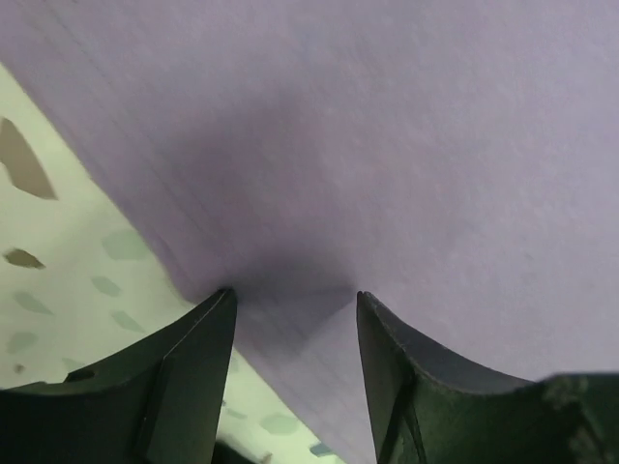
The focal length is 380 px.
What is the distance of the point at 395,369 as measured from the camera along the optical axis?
0.268 feet

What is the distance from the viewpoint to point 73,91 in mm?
116

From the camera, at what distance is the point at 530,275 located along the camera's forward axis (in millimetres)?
168

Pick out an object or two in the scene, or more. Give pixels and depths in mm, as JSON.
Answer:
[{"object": "lilac cloth", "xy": [387, 145], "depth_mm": 136}]

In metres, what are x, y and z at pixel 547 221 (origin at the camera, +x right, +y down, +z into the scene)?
(0.098, -0.006, 0.158)

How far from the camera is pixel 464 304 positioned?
0.558ft

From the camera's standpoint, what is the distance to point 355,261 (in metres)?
0.154

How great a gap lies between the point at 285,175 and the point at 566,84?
10.7cm

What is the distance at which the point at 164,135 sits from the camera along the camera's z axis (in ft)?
0.408

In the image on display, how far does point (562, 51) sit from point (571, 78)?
0.035 ft

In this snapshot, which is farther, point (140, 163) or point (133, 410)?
point (140, 163)

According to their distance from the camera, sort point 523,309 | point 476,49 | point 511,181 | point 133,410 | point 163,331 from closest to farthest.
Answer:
1. point 133,410
2. point 163,331
3. point 476,49
4. point 511,181
5. point 523,309

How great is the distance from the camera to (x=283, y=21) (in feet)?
0.379

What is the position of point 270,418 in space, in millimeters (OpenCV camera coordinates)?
(-22, 89, 183)

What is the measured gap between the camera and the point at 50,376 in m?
0.157

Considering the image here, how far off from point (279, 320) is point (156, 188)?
0.237ft

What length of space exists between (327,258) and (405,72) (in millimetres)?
74

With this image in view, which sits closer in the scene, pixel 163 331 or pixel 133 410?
pixel 133 410
